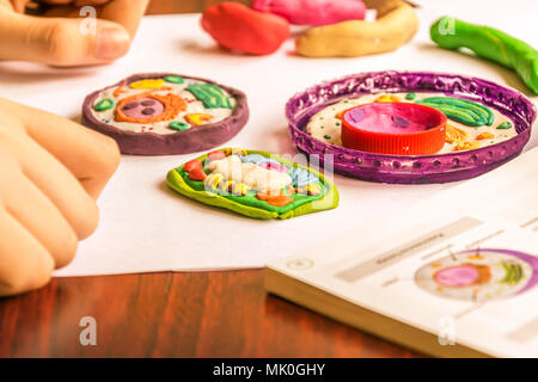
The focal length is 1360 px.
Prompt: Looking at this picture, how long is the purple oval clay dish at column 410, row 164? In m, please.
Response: 0.072

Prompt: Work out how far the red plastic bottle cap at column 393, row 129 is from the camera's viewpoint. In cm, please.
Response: 40.3

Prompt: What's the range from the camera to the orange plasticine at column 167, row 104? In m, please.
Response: 0.432

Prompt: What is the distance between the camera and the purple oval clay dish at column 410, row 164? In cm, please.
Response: 38.5

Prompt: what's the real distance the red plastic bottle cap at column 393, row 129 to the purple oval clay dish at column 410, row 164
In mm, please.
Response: 21

